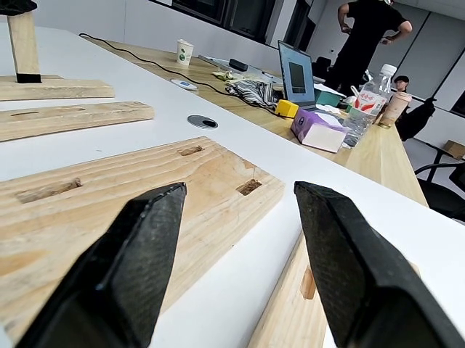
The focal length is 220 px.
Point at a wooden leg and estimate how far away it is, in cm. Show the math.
Pixel: (22, 28)
Edge pixels: (19, 14), (29, 82)
Span in the image = √((29 − 19)² + (82 − 14)²) = 69 px
True span ≈ 8.9 cm
Depth = focal length × true span ÷ span in the image = 220 × 8.9 ÷ 69 = 28.4 cm
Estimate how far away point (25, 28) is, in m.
0.287
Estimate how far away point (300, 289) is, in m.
0.152
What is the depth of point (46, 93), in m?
0.330
